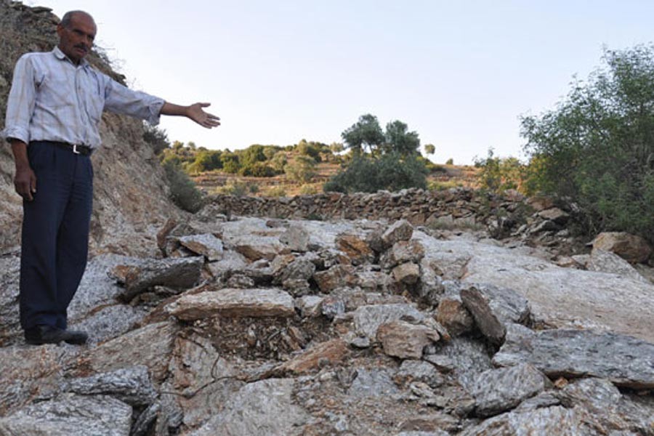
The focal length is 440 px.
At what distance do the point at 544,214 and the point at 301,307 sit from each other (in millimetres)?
6269

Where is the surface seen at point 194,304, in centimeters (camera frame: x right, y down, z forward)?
(-71, 46, 233)

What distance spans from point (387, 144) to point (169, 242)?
19398 millimetres

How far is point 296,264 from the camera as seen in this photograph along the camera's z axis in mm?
3018

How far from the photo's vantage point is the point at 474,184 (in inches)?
765

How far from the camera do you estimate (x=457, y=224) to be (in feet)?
33.8

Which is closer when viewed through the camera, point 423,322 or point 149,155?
point 423,322

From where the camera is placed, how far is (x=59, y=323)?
7.41ft

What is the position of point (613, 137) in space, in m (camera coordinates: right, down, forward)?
(4.24, -1.19, 6.46)

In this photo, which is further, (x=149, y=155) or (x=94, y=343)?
(x=149, y=155)

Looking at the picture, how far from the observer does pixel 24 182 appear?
80.7 inches

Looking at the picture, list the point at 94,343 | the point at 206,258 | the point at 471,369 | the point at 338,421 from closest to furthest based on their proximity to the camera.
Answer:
1. the point at 338,421
2. the point at 471,369
3. the point at 94,343
4. the point at 206,258

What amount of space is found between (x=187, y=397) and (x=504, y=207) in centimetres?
854

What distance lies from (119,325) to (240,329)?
830 mm

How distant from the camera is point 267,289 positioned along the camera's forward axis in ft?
8.87

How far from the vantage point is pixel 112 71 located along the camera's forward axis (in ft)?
20.5

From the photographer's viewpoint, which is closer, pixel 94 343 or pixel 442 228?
pixel 94 343

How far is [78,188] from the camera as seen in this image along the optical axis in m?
2.29

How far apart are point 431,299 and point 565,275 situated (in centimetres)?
139

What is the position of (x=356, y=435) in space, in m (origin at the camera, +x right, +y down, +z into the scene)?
(0.10, 0.76, 1.52)

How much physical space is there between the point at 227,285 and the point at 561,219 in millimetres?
6230

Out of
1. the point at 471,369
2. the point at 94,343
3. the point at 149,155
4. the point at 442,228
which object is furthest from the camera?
the point at 442,228

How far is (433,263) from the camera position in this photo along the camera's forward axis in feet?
13.0
